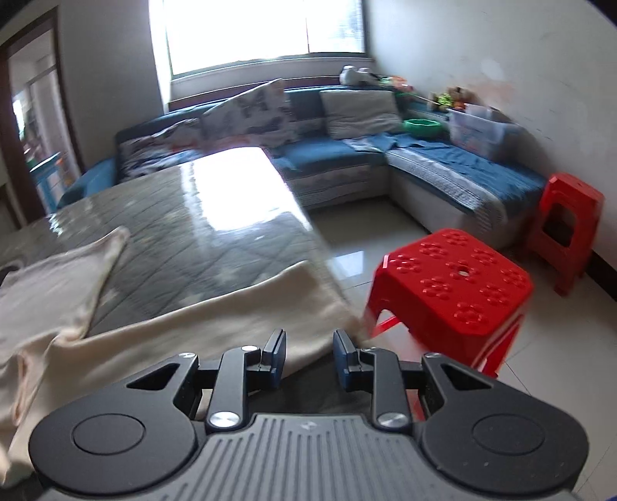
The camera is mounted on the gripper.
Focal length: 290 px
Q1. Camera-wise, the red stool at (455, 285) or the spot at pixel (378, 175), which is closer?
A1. red stool at (455, 285)

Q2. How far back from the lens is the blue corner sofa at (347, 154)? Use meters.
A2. 1.55

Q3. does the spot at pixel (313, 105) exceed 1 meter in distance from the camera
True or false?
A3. true

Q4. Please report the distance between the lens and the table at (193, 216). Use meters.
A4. 0.35

